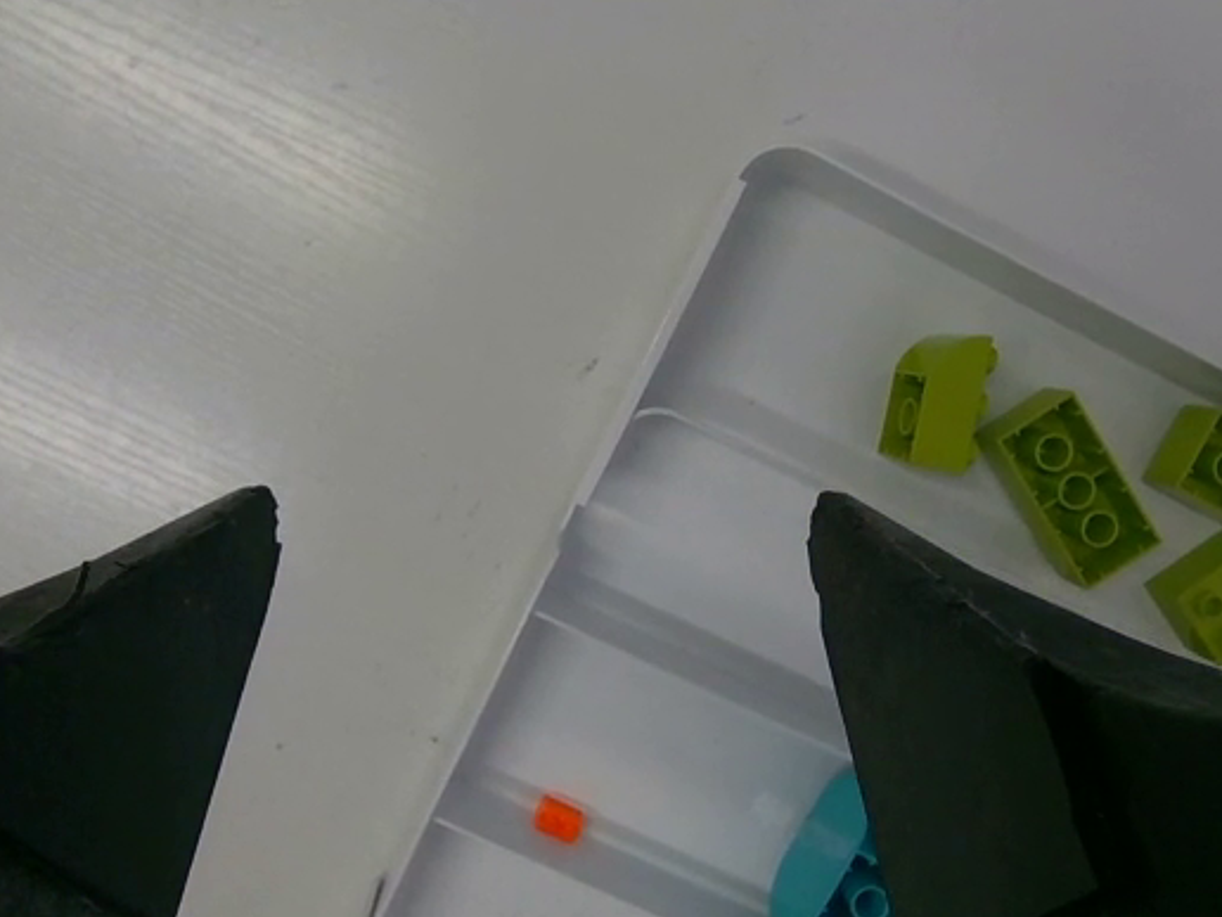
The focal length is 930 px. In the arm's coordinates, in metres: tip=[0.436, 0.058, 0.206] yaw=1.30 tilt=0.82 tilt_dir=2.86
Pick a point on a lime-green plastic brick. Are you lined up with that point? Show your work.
Lime-green plastic brick: at (1057, 470)
Going straight down, the gripper lands at: (554, 419)
Error right in the picture ≈ 0.174 m
Error up in the picture ≈ -0.015 m
Picture right, in the arm's axes = (cos(yaw), sin(yaw)) = (cos(1.30), sin(1.30)) = (0.267, 0.964)
Picture up, in the arm's axes = (-sin(yaw), cos(yaw)) = (-0.964, 0.267)
Move = error right · picture right + error up · picture up = 0.174 · (0.267, 0.964) + (-0.015) · (-0.964, 0.267) = (0.061, 0.164) m
New position = tip + move = (0.436, 0.058) + (0.061, 0.164) = (0.497, 0.222) m
Length of the move = √(0.061² + 0.164²) = 0.175 m
Lined up (within 0.02 m)? 0.175 ≥ 0.02, so no
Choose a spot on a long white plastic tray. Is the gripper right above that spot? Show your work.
Long white plastic tray: at (661, 695)
Going straight down, the gripper lands at: (554, 419)
Error right in the picture ≈ 0.040 m
Error up in the picture ≈ -0.102 m
Picture right, in the arm's axes = (cos(yaw), sin(yaw)) = (cos(1.30), sin(1.30)) = (0.267, 0.964)
Picture up, in the arm's axes = (-sin(yaw), cos(yaw)) = (-0.964, 0.267)
Move = error right · picture right + error up · picture up = 0.040 · (0.267, 0.964) + (-0.102) · (-0.964, 0.267) = (0.109, 0.011) m
New position = tip + move = (0.436, 0.058) + (0.109, 0.011) = (0.545, 0.069) m
Length of the move = √(0.109² + 0.011²) = 0.110 m
Lined up (within 0.02 m)? 0.110 ≥ 0.02, so no
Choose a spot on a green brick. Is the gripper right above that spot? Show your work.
Green brick: at (1220, 465)
Going straight down, the gripper lands at: (554, 419)
Error right in the picture ≈ 0.236 m
Error up in the picture ≈ -0.014 m
Picture right, in the arm's axes = (cos(yaw), sin(yaw)) = (cos(1.30), sin(1.30)) = (0.267, 0.964)
Picture up, in the arm's axes = (-sin(yaw), cos(yaw)) = (-0.964, 0.267)
Move = error right · picture right + error up · picture up = 0.236 · (0.267, 0.964) + (-0.014) · (-0.964, 0.267) = (0.077, 0.224) m
New position = tip + move = (0.436, 0.058) + (0.077, 0.224) = (0.513, 0.282) m
Length of the move = √(0.077² + 0.224²) = 0.237 m
Lined up (within 0.02 m)? 0.237 ≥ 0.02, so no
